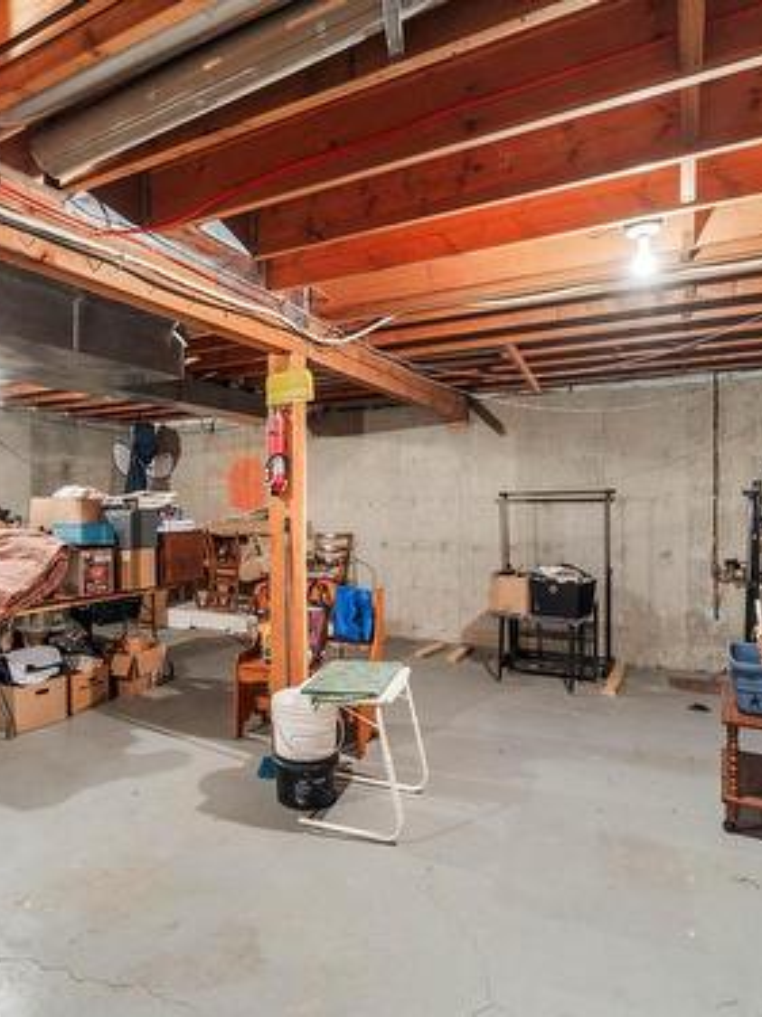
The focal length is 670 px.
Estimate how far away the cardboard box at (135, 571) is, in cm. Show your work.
Edges: (138, 548), (138, 589)
Physical size: about 30.9 cm
Size in pixels = 589 - 548 = 41 px
Distance from the camera = focal length * physical size / size in pixels = 670 * 30.9 / 41 = 505.0 cm
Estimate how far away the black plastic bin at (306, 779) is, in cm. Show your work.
Edges: (274, 782), (339, 782)
Physical size: about 29.2 cm
Size in pixels = 339 - 274 = 65 px
Distance from the camera = focal length * physical size / size in pixels = 670 * 29.2 / 65 = 301.0 cm
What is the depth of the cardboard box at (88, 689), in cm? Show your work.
Edges: (83, 656), (83, 712)
Physical size: about 38.8 cm
Size in pixels = 712 - 656 = 56 px
Distance from the camera = focal length * physical size / size in pixels = 670 * 38.8 / 56 = 464.2 cm
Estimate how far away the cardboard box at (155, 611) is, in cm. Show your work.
Edges: (157, 586), (157, 630)
Physical size: about 36.3 cm
Size in pixels = 630 - 586 = 44 px
Distance from the camera = focal length * physical size / size in pixels = 670 * 36.3 / 44 = 552.7 cm
